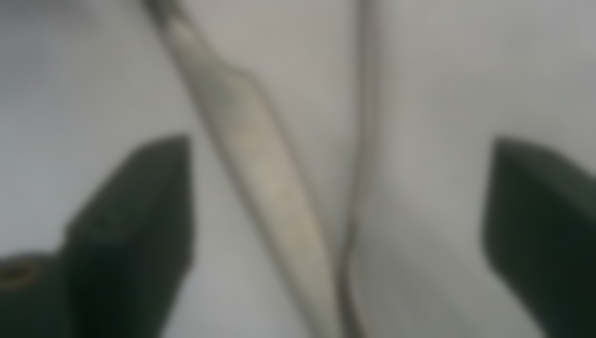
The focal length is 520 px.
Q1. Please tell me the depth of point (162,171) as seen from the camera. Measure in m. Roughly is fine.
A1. The estimated depth of point (162,171) from the camera is 0.08 m.

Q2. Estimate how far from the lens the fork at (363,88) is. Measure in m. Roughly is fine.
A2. From where the picture was taken, the fork at (363,88) is about 0.17 m away.

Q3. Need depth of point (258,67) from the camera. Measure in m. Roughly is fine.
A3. Seen from the camera, point (258,67) lies at a depth of 0.18 m.

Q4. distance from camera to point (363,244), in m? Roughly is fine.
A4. Point (363,244) lies at roughly 0.16 m from the camera.

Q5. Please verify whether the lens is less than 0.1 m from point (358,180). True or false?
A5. False

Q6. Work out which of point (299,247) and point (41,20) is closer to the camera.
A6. Looking at point (299,247) and point (41,20), what sits nearer the lens is point (299,247).

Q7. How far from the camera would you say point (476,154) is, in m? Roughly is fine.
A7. Relative to the camera, point (476,154) sits at a depth of 0.16 m.

